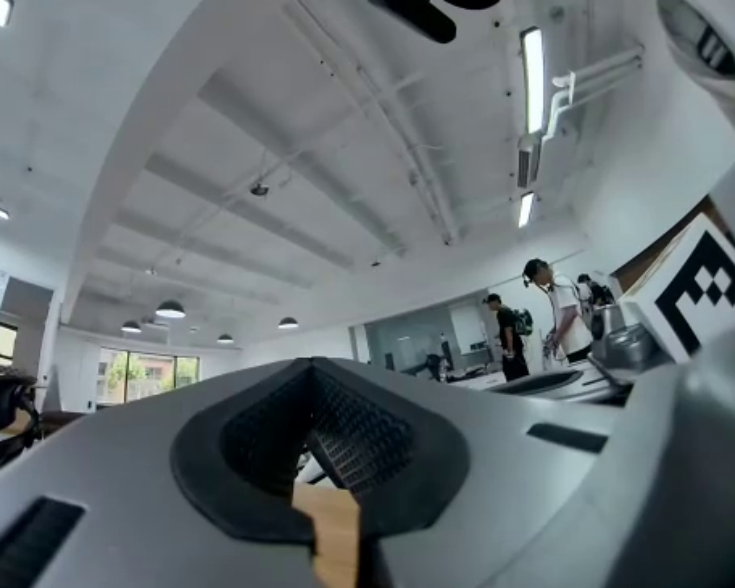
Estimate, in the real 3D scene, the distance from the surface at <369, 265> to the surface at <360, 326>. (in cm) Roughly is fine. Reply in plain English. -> Somewhere around 168cm.
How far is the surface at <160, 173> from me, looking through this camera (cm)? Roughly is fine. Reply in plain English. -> Approximately 216cm.
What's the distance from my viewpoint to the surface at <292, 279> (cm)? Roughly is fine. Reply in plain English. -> 651cm from the camera.
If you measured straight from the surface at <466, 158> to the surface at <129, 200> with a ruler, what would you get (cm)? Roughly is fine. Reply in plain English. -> approx 530cm
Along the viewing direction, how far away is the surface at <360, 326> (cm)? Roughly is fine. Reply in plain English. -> It's roughly 675cm from the lens.
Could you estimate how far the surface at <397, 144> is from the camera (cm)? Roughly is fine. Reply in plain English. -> 254cm, roughly.
